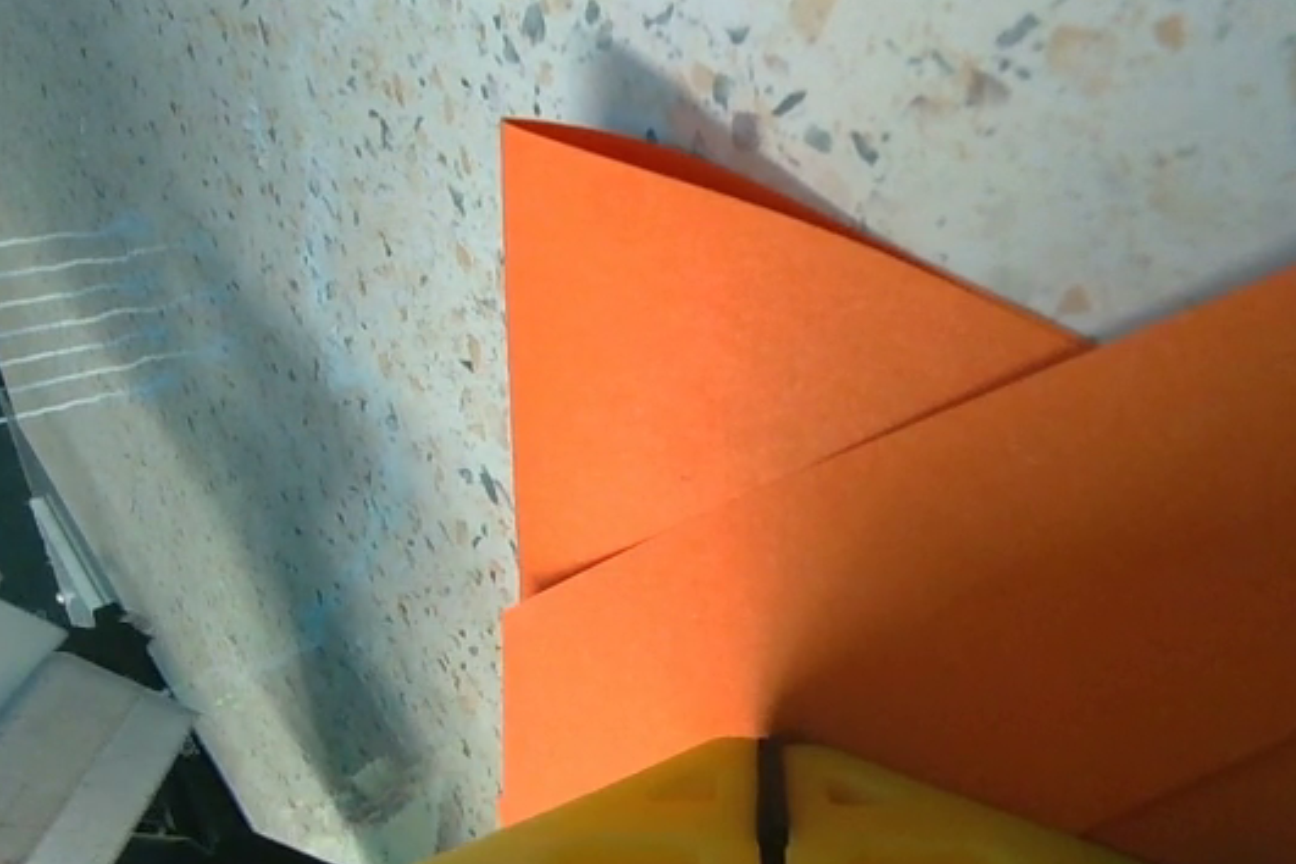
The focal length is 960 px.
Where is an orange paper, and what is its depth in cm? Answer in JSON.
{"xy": [1087, 586], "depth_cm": 6.1}
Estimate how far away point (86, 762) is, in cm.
13.3
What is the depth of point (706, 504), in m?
0.083
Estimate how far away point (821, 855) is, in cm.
6.6
